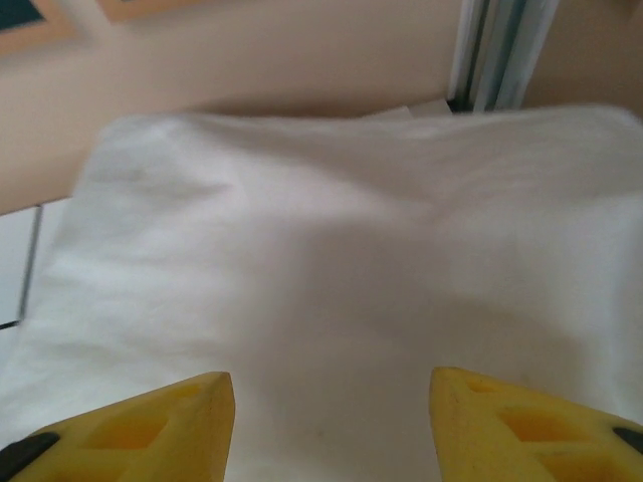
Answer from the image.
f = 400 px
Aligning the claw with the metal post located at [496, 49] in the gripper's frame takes 4.7 in to the right and 2.8 in up.
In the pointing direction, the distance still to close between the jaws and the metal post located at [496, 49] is 9.4 in.
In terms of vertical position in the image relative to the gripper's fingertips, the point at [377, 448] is further down.
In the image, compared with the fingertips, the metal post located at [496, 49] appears higher.
